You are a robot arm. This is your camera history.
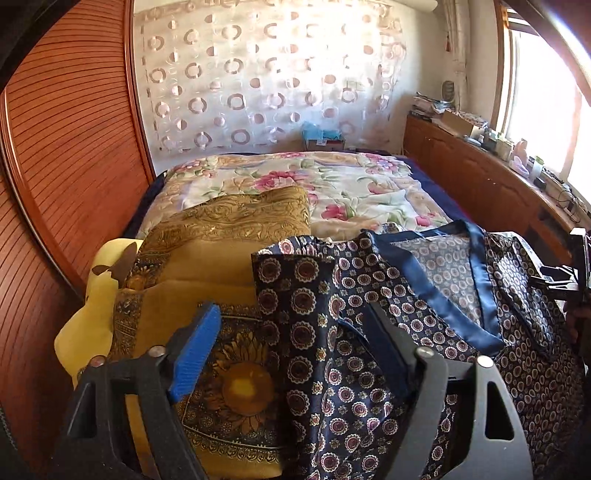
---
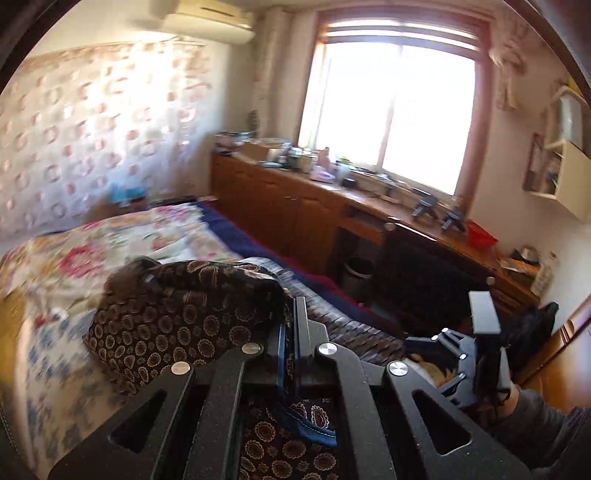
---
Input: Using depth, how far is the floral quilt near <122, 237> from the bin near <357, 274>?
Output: 136.8 cm
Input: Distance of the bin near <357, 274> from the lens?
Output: 140.2 cm
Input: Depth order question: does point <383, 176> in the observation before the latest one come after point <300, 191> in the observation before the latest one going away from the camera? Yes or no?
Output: yes
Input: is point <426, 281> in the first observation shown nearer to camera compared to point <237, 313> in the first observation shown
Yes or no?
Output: no
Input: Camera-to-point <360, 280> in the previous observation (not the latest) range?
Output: 23.5 cm
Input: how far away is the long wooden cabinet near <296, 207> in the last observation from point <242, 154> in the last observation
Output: 73.1 cm
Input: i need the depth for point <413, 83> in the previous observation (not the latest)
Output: 142.1 cm
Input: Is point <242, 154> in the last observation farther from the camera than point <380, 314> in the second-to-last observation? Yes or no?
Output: yes
